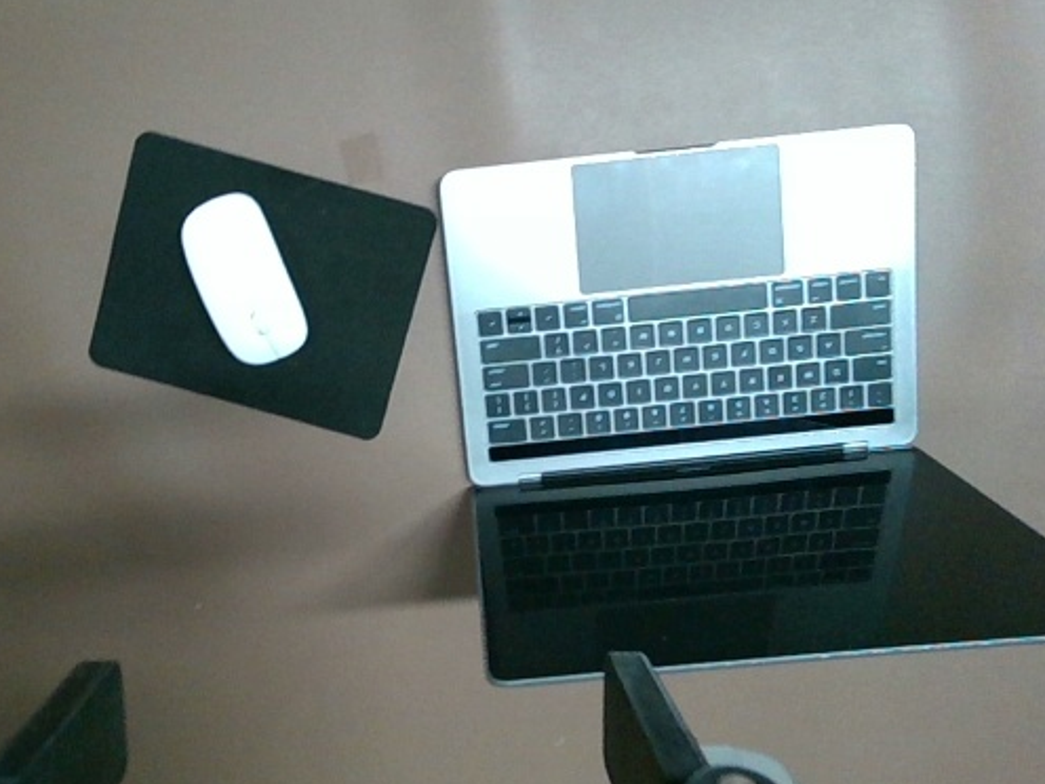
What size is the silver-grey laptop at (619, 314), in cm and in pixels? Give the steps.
Actual span ≈ 30.0 cm
Opposite edges: (453, 331), (912, 286)
Span in the image = sqrt((912 - 453)^2 + (331 - 286)^2) = 461 px
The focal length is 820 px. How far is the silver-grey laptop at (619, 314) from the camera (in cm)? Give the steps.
Depth = focal length * actual span / span in the image = 820 * 30.0 / 461 = 53.4 cm
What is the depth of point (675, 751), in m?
0.116
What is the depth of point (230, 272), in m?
0.522
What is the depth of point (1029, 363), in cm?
53.8
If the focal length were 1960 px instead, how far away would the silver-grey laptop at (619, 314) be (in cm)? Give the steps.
Depth = focal length * actual span / span in the image = 1960 * 30.0 / 461 = 127.5 cm
